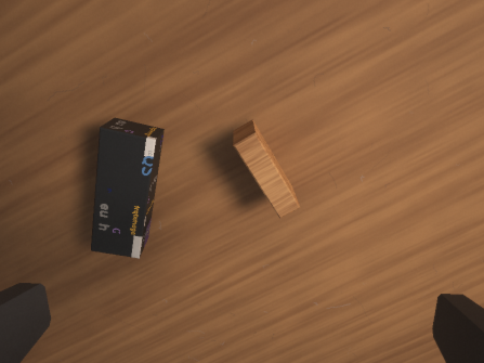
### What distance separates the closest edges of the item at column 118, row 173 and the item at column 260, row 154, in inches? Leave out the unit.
1.6

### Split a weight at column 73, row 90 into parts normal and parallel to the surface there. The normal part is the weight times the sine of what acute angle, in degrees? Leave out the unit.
90

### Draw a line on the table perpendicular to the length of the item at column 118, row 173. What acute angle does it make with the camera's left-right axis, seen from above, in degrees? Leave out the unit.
15

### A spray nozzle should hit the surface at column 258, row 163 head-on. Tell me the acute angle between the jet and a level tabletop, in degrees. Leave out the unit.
90

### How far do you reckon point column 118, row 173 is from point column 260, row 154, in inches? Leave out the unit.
3.0

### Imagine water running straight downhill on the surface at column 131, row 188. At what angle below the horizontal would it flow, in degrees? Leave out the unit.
0

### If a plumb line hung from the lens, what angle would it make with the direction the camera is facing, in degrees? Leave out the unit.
22

